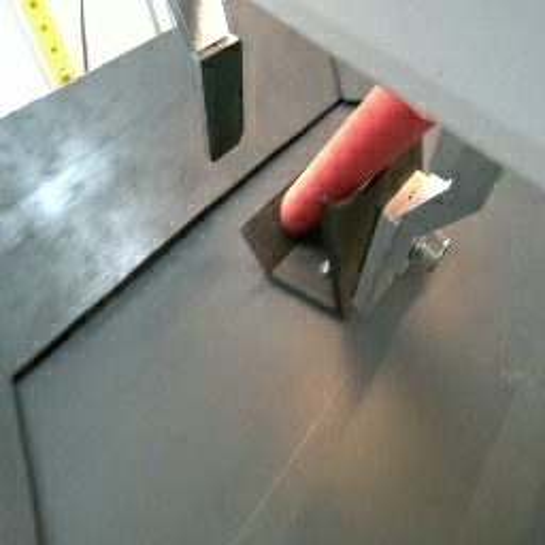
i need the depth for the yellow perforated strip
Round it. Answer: Roughly 17 inches.
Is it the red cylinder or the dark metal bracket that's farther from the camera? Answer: I'd go with the dark metal bracket.
